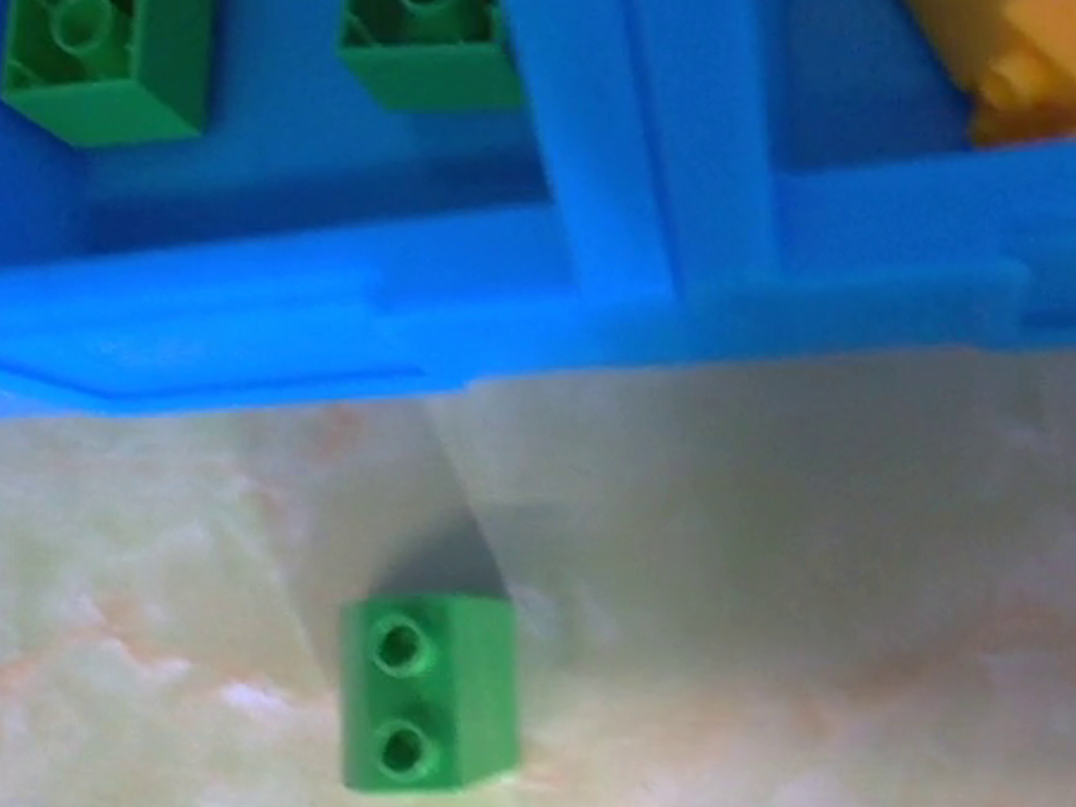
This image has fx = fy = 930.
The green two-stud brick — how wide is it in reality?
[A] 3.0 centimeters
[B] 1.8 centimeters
A
